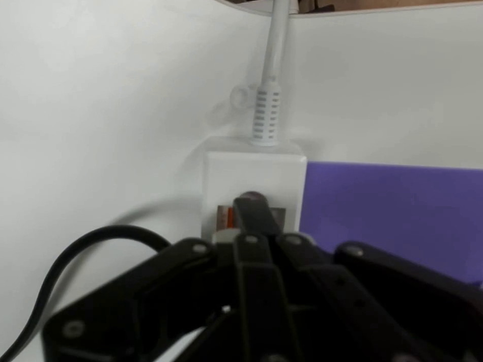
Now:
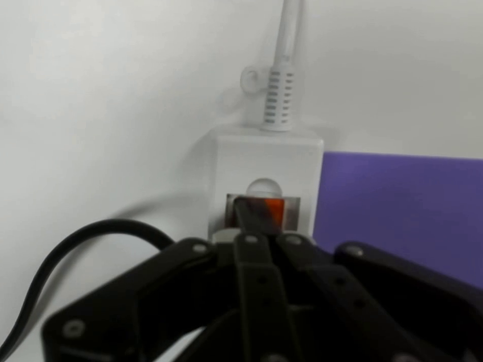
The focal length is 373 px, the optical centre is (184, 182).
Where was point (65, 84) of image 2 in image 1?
[68, 100]
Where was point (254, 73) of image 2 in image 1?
[243, 91]
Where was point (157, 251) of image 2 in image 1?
[155, 252]
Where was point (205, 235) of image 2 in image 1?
[202, 237]
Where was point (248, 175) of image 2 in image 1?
[237, 188]
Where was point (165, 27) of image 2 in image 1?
[160, 47]
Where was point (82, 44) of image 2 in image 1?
[83, 63]
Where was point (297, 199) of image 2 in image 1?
[282, 209]
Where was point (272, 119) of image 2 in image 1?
[260, 135]
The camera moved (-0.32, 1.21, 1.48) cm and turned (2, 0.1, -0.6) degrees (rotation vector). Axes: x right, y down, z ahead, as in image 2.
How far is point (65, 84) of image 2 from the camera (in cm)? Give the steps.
Same point in image 1: (68, 100)
Lens distortion: small
Corrected for the turn = (68, 100) rotated by (-2, -0.1, 0.6) degrees = (69, 112)
Disparity in y = 112 - 84 = 28 px
Pixels from centre = 112 - 182 = -70 px
Depth = (focal length * move down - pixels from centre * move ahead) / disparity = (373 * 1.21 - (-70) * 1.48) / 28 = (451.33 - (-103.6)) / 28 = 554.93 / 28 = 19.8 cm
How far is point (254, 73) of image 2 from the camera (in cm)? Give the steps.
Same point in image 1: (243, 91)
Lens distortion: small
Corrected for the turn = (243, 91) rotated by (-2, -0.1, 0.6) degrees = (243, 105)
Disparity in y = 105 - 73 = 32 px
Pixels from centre = 105 - 182 = -77 px
Depth = (focal length * move down - pixels from centre * move ahead) / disparity = (373 * 1.21 - (-77) * 1.48) / 32 = (451.33 - (-113.96)) / 32 = 565.29 / 32 = 17.7 cm
